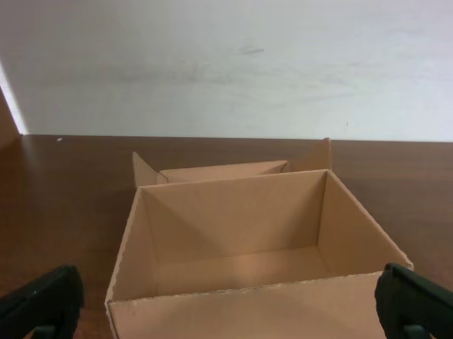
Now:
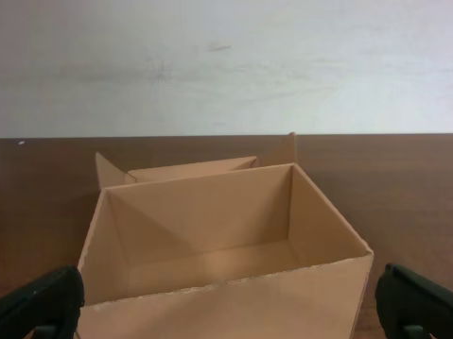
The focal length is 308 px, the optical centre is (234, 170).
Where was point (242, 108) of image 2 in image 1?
[273, 111]
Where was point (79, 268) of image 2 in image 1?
[117, 263]
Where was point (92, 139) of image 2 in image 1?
[124, 138]
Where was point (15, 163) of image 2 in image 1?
[53, 159]
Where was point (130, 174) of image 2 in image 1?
[163, 173]
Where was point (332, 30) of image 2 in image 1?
[368, 34]
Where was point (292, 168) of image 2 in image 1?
[326, 174]
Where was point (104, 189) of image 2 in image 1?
[140, 188]
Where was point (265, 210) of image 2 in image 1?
[296, 215]
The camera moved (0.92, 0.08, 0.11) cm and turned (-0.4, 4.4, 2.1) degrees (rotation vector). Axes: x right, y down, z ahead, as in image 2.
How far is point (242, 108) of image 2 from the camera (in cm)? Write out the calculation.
Match in image 1: (273, 111)
Lens distortion: small
Corrected for the turn = (273, 111) rotated by (0.4, -4.4, -2.1) degrees = (247, 108)
Parallax in x = 247 - 242 = 5 px, too small to triangulate
Depth by eye ≈ 61.6 cm
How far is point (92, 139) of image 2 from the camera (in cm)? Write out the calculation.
Match in image 1: (124, 138)
Lens distortion: small
Corrected for the turn = (124, 138) rotated by (0.4, -4.4, -2.1) degrees = (95, 139)
Parallax in x = 95 - 92 = 3 px, too small to triangulate
Depth by eye ≈ 65.6 cm
